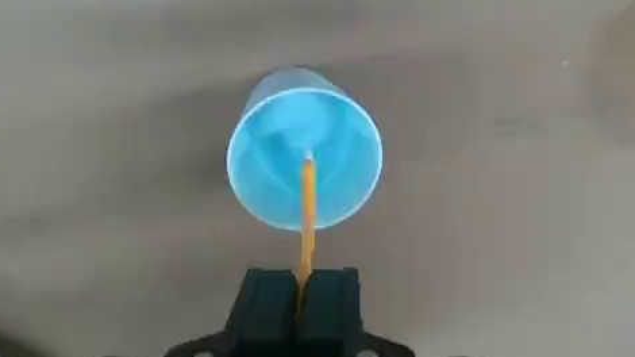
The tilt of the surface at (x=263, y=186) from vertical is 6°.
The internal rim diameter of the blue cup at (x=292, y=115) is 70 millimeters.
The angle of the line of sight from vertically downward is 27°.
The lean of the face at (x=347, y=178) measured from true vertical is 6°.
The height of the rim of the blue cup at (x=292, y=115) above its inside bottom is 72 millimeters.
